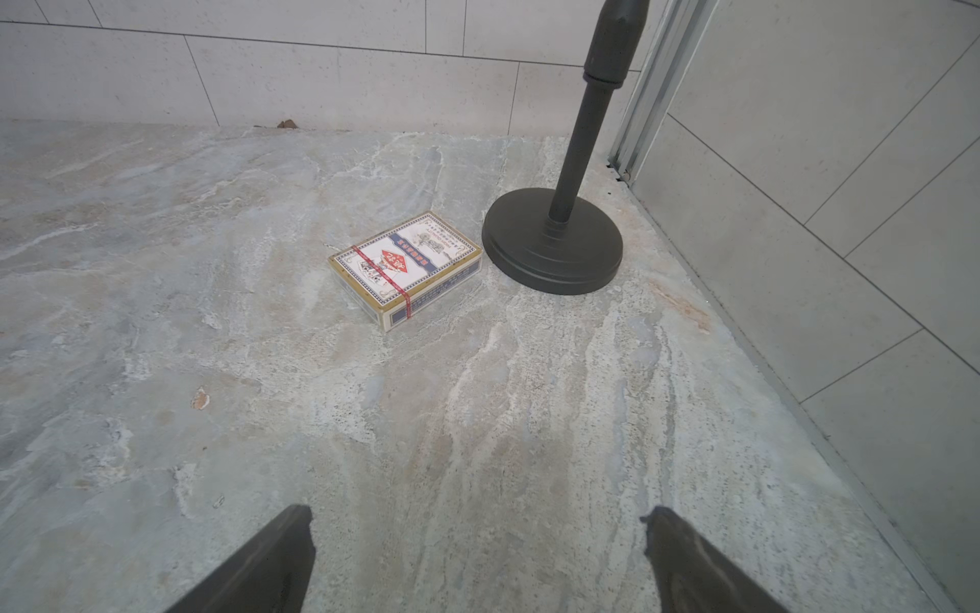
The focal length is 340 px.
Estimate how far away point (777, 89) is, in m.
0.28
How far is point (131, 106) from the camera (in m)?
0.33
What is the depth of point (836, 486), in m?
0.19
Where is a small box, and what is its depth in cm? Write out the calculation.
Location: (396, 271)
Edge pixels: (388, 230), (434, 300)
Size in the image = √((434 − 388)² + (300 − 230)²) = 84 px
True size ≈ 6.2 cm
Depth = focal length × true size / size in the image = 340 × 6.2 / 84 = 25.1 cm
